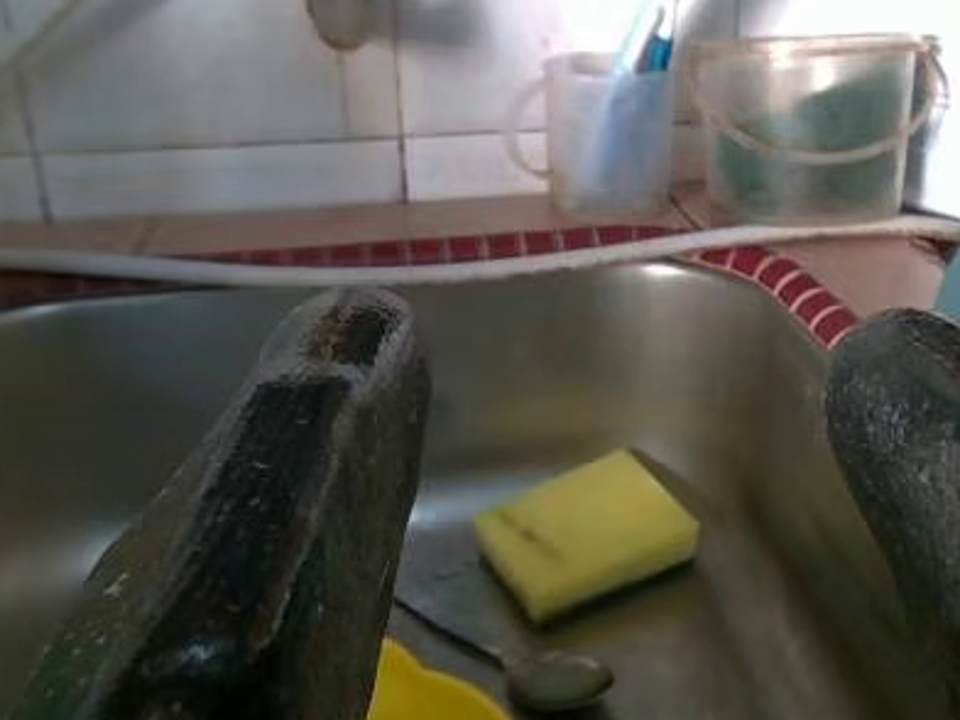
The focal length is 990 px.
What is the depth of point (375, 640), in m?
0.081
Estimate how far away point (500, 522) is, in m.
0.487
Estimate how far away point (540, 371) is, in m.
0.501
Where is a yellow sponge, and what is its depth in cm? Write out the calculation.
Pixel: (588, 535)
Endpoints: (497, 574), (669, 497)
Size in pixels = sqrt((669 - 497)**2 + (574 - 497)**2) = 188 px
Actual size ~ 9.3 cm
Depth = focal length * actual size / size in pixels = 990 * 9.3 / 188 = 49.0 cm
